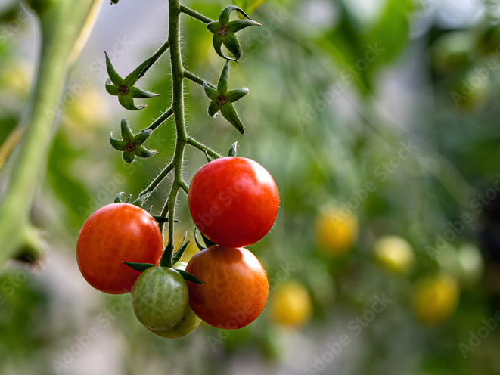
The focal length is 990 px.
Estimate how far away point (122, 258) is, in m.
0.304
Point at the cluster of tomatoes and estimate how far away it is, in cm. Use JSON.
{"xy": [209, 271], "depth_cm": 31.0}
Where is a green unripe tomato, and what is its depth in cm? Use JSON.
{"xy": [159, 298], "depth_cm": 29.2}
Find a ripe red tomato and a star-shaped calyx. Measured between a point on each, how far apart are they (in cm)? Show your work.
Ripe red tomato: pixel (117, 246), depth ~ 30.3 cm
Star-shaped calyx: pixel (225, 98), depth ~ 29.4 cm
Offset in the image plane ~ 5.6 cm
Depth offset = 30.3 - 29.4 = 0.9 cm
Distance = sqrt(offset in the image plane**2 + depth offset**2) = sqrt(5.6**2 + 0.9**2) = 5.7 cm
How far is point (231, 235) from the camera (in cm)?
30.6
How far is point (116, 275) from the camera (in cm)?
30.9
